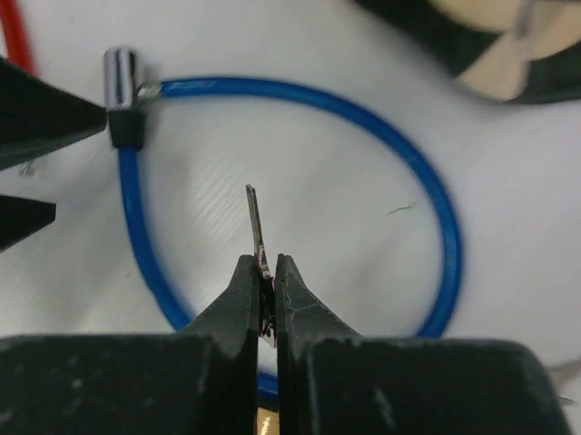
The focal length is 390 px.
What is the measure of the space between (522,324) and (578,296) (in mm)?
33

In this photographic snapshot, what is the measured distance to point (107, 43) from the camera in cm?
26.1

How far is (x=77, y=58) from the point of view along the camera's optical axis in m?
0.262

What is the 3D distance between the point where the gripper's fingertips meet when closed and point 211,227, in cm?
9.9

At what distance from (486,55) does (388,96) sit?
59mm

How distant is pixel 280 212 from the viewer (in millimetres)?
235

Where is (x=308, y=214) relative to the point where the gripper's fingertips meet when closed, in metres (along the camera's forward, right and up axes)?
(0.084, 0.018, 0.019)

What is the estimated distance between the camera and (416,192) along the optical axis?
22.8 centimetres

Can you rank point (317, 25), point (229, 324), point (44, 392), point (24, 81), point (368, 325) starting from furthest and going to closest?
point (317, 25)
point (368, 325)
point (24, 81)
point (229, 324)
point (44, 392)

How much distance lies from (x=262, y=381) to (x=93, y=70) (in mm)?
257

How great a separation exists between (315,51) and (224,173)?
9.5cm

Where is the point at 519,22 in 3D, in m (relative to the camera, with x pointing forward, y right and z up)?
(0.179, 0.103, 0.088)

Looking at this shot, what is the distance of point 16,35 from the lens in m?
0.264

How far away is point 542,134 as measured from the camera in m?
0.224

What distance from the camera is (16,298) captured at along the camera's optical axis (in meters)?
0.248

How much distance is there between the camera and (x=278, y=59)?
0.246 metres

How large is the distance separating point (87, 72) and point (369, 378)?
0.959 feet

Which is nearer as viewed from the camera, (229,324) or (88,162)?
(229,324)

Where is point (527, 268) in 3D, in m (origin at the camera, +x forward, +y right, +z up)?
(0.217, 0.129, -0.028)

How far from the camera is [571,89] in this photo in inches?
8.51

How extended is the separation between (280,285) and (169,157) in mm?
166

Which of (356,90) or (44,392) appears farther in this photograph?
(356,90)

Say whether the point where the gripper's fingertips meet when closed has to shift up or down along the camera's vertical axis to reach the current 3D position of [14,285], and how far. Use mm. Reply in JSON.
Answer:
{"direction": "down", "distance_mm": 28}

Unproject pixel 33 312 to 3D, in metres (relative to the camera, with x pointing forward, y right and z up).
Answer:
(0.246, -0.167, -0.062)

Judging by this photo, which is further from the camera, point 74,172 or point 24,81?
point 74,172

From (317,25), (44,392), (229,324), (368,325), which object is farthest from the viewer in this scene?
(317,25)

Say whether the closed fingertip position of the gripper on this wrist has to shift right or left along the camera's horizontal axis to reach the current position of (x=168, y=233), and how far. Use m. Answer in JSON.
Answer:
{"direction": "left", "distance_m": 0.068}
